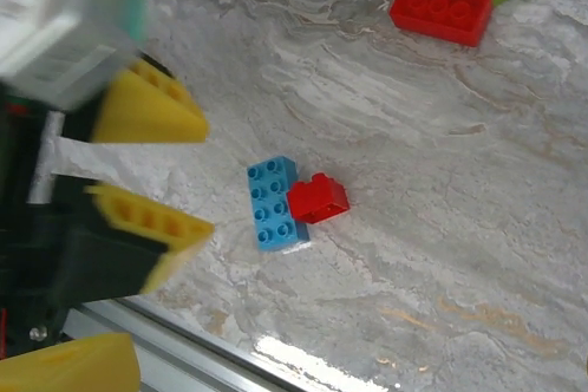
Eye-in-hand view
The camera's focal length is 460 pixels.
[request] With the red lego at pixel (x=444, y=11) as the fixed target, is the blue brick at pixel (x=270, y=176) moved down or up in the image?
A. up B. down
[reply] A
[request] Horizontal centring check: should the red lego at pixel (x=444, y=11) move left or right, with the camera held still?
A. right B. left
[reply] B
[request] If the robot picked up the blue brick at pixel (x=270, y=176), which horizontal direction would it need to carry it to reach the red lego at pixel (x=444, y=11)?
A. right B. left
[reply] A
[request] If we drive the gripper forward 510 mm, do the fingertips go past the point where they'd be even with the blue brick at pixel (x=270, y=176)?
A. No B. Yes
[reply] B
